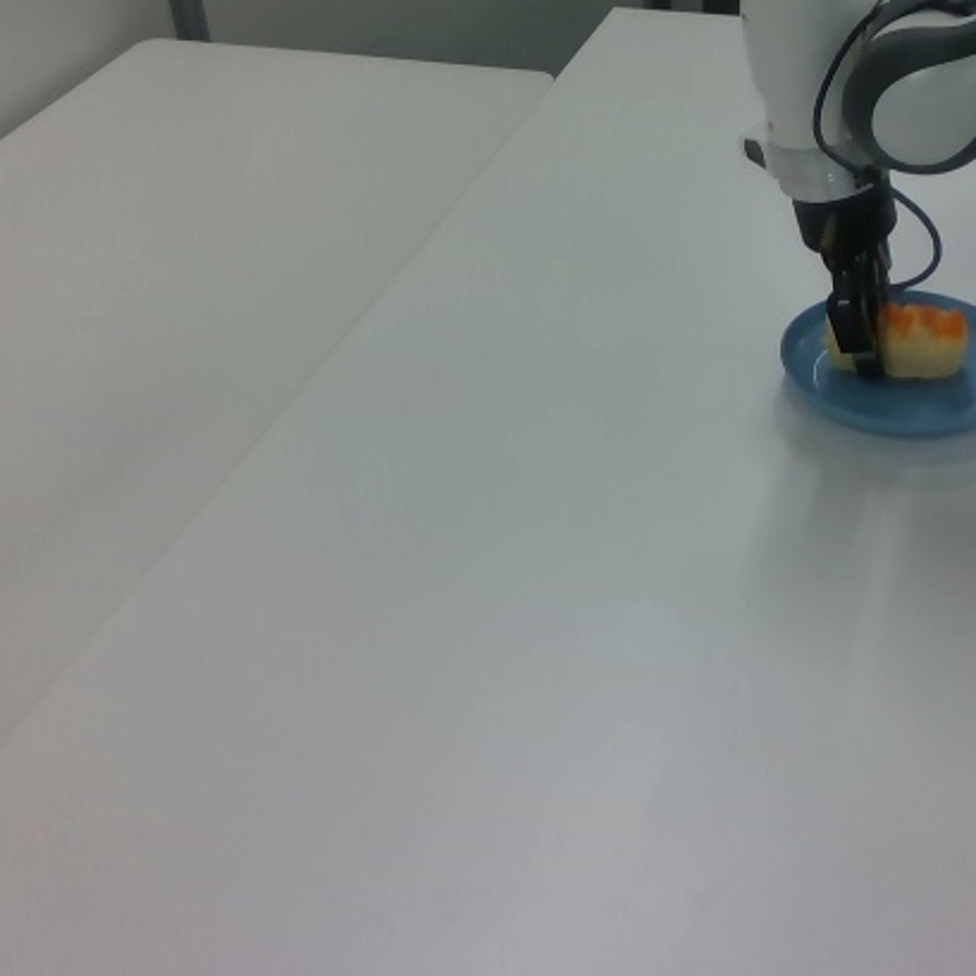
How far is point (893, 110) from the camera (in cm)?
92.6
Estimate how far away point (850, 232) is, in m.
1.104
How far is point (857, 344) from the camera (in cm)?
114.6
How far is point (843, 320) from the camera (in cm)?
112.4
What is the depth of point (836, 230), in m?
1.104
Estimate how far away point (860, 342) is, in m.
1.144
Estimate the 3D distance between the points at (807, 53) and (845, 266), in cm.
18.5
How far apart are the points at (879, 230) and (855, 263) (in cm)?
3.1
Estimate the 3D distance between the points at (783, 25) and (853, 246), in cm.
19.3
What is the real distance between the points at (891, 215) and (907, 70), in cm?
21.4
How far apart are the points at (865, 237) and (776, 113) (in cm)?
12.3
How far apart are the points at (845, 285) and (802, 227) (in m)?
0.055
